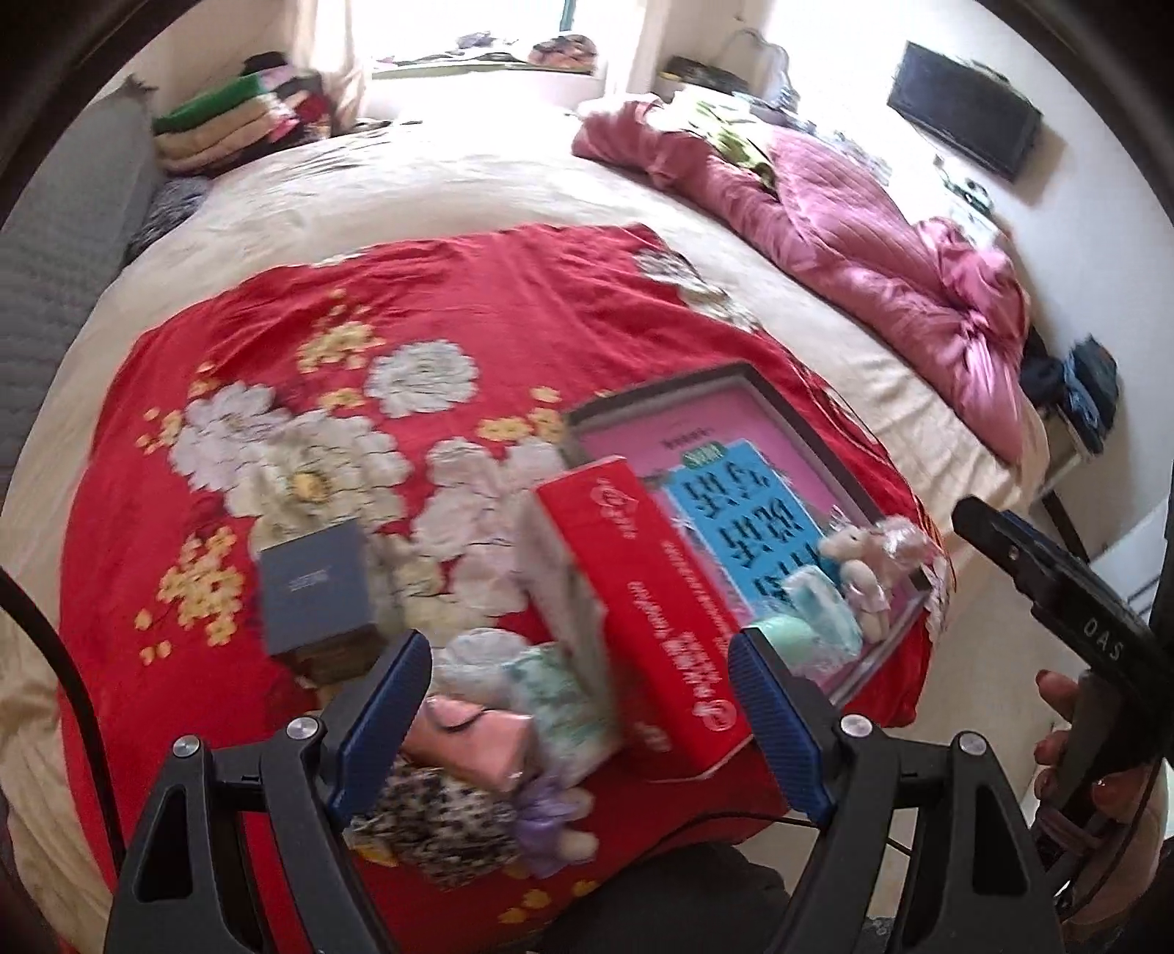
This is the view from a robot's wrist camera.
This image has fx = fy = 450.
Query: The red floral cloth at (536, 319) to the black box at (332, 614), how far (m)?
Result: 0.379 m or so.
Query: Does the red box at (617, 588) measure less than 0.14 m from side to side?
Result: yes
